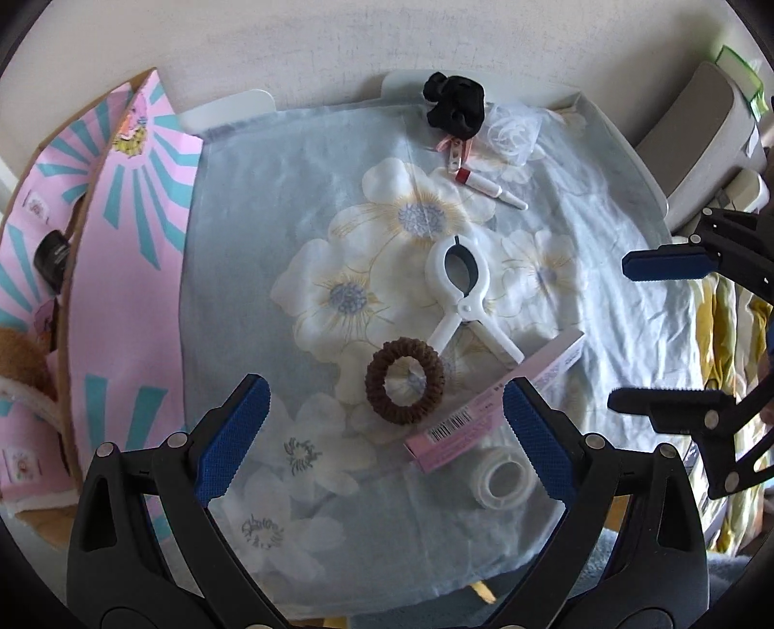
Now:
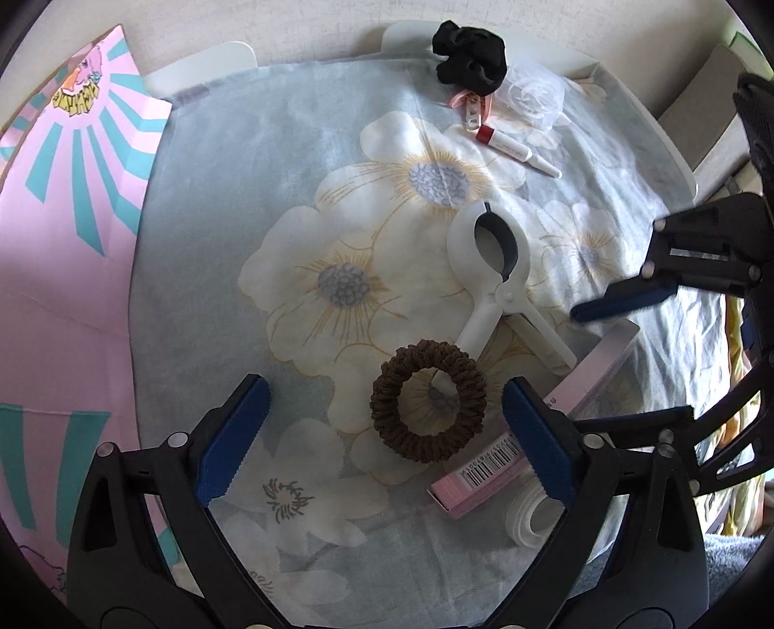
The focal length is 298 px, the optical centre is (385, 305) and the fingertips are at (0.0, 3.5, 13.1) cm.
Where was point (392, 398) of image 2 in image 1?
[380, 377]
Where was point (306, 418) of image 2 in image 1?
[319, 393]
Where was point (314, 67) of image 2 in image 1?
[324, 114]
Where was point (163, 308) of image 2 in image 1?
[209, 312]
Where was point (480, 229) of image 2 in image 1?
[451, 256]
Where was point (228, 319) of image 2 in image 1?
[262, 321]
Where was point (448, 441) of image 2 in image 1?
[419, 410]
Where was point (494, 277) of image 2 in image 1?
[457, 293]
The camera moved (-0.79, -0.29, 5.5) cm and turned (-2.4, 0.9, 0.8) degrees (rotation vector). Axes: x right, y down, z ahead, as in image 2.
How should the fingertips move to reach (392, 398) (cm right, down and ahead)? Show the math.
In image 1: (380, 377)
Lens distortion: small
Corrected for the turn = (380, 377) rotated by (2.4, -0.9, -0.8) degrees = (376, 364)
Shift in y = 364 − 398 = -34 px
Pixels from centre = 364 − 305 = 59 px
Depth = (focal length × move down − pixels from centre × move ahead) ÷ shift = (298 × (-0.29) − 59 × 5.5) ÷ (-34) = (-86.42 − 324.5) ÷ (-34) = -410.92 ÷ (-34) = 12.1 cm
Right of the camera = (x − centre x) × depth ÷ focal length = (392 − 385) × 12.1 ÷ 298 = 0.3 cm
Down from the camera = (y − centre y) × depth ÷ focal length = (398 − 305) × 12.1 ÷ 298 = 3.8 cm
From the fingertips = (right, down, depth) − fingertips = (0.3, 3.8, 12.1) − (0.0, 3.5, 13.1) = (0.3, 0.3, -1.0) cm
Between the fingers? yes
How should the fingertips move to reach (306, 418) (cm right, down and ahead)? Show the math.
In image 1: (319, 393)
Lens distortion: too large to triangulate
Depth ≈ 12.2 cm
Right of the camera ≈ -3.5 cm
Down from the camera ≈ 5.0 cm
From the fingertips = (right, down, depth) − fingertips = (-3.5, 5.0, 12.2) − (0.0, 3.5, 13.1) = (-3.5, 1.5, -0.9) cm
Between the fingers? maybe
